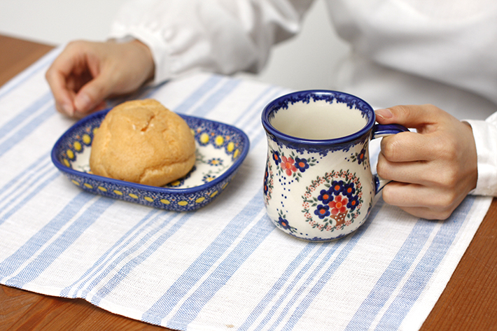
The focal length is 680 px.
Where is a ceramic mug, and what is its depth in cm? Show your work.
Pixel: (320, 163)
Opposite edges: (316, 240), (325, 90)
Apparent size = sqrt((325 - 316)**2 + (240 - 90)**2) = 150 px
True size ~ 10.3 cm
Distance = focal length * true size / apparent size = 680 * 10.3 / 150 = 46.7 cm
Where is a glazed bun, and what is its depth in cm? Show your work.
Pixel: (143, 144)
Opposite edges: (92, 143), (194, 145)
Apparent size = sqrt((194 - 92)**2 + (145 - 143)**2) = 102 px
True size ~ 8.0 cm
Distance = focal length * true size / apparent size = 680 * 8.0 / 102 = 53.3 cm
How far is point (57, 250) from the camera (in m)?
0.490
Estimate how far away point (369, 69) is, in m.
0.761
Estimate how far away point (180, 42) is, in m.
0.724
